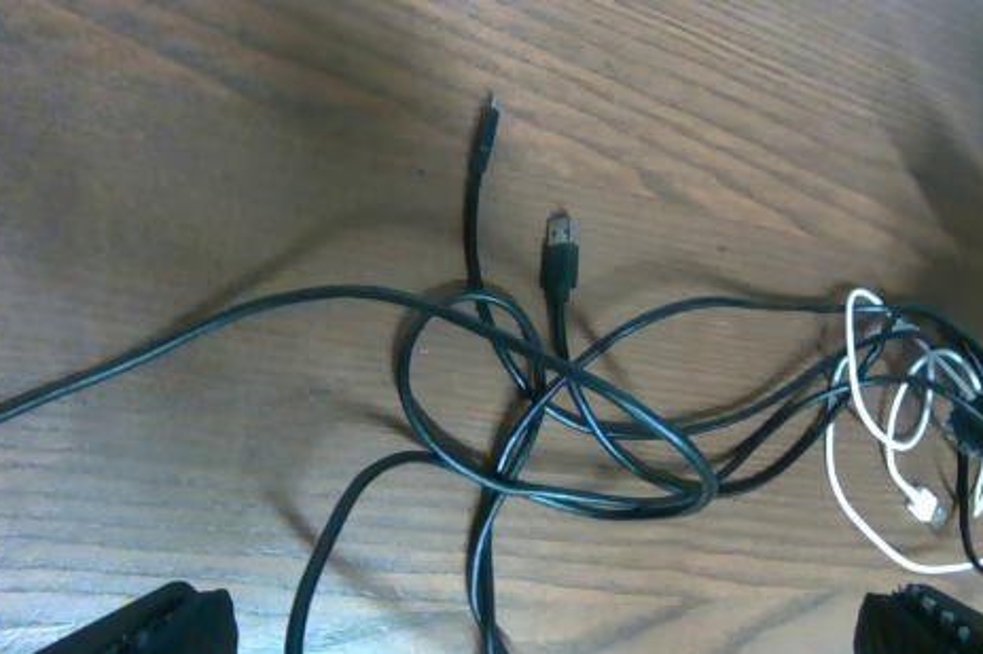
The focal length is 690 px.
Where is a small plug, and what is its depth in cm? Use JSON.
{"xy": [562, 231], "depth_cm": 29.3}
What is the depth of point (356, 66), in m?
0.263
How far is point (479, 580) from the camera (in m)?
0.265
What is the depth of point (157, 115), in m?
0.233
